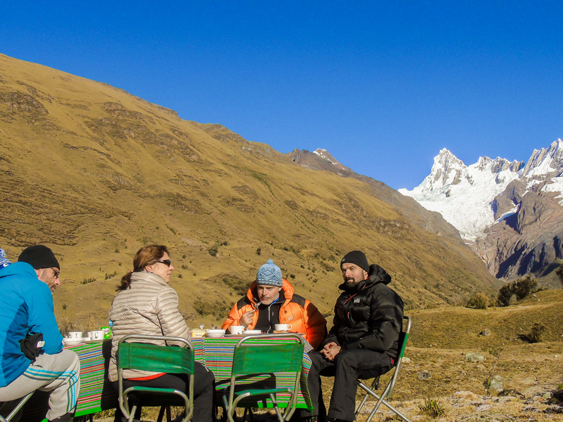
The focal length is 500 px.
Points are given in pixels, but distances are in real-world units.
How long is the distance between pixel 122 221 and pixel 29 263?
3707cm

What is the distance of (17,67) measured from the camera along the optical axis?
5935cm

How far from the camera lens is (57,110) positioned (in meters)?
51.4

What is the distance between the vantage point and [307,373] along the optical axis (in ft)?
13.4

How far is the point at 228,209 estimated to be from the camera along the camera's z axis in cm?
5144

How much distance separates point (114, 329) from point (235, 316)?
134 cm

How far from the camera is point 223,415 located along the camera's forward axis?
4342mm

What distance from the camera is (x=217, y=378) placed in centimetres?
409

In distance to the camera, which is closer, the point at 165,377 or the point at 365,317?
the point at 165,377

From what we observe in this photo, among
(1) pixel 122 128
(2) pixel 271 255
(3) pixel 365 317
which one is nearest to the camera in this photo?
(3) pixel 365 317

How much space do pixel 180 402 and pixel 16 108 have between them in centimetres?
4999

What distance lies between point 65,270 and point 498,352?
2630 centimetres

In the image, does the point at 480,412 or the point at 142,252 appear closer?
the point at 142,252

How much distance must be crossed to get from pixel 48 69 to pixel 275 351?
7511 cm

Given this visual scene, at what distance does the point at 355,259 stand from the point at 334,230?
60.8 metres

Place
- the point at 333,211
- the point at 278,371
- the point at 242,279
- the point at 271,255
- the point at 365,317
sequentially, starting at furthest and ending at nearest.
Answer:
the point at 333,211 > the point at 271,255 > the point at 242,279 > the point at 365,317 > the point at 278,371

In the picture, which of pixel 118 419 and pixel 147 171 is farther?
pixel 147 171

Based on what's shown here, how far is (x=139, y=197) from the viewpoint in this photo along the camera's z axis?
44.9m

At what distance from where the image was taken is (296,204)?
215ft

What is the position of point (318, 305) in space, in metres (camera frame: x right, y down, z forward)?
(2.75, 7.02, 36.60)

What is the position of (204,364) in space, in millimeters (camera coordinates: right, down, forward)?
(-634, 1271, 4120)

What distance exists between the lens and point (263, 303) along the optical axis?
4.88 meters

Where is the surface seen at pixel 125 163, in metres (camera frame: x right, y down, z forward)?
(-15.17, -4.67, 49.56)
